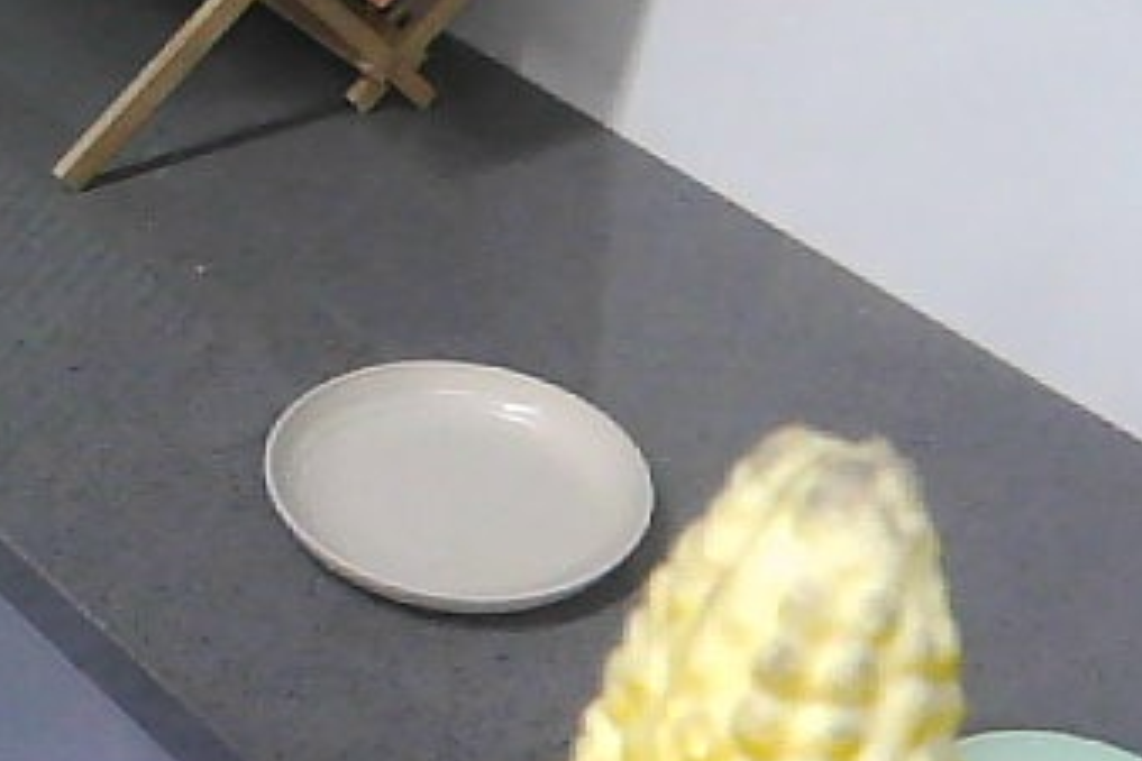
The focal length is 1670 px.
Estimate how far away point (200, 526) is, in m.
0.830
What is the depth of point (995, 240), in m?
1.086
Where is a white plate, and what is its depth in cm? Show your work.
Location: (473, 489)
Edge pixels: (267, 486), (651, 486)
Apparent size = 651 - 267 = 384 px
Actual size ≈ 19.5 cm
Distance from the camera = focal length × actual size / apparent size = 1670 × 19.5 / 384 = 84.8 cm
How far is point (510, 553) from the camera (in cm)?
84.9
